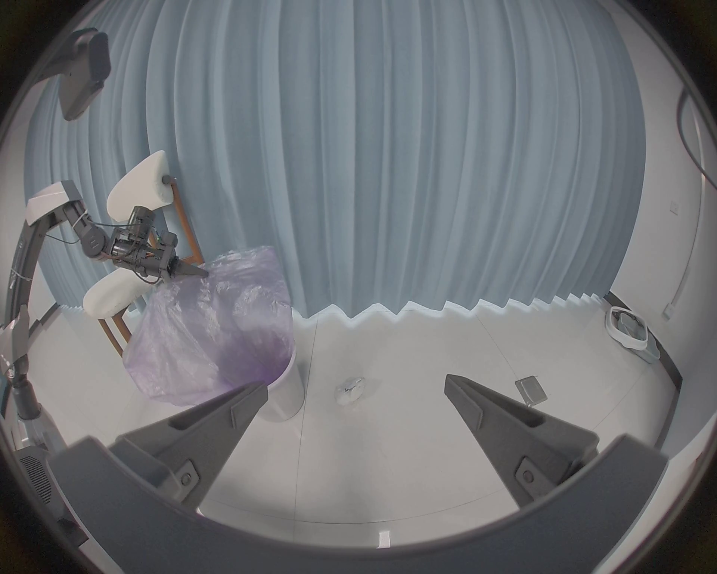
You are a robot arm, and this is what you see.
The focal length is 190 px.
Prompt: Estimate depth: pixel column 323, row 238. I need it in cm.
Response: Depth: 73.4 cm.

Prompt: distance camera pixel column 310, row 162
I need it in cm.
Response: About 55.2 cm from the camera.

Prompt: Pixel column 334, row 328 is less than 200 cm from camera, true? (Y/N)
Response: Y

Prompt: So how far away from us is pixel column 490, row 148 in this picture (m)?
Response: 0.487 m.

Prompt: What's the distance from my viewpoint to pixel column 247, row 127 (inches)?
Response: Roughly 18.1 in.

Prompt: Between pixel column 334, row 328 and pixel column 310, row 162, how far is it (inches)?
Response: Roughly 25.7 in.

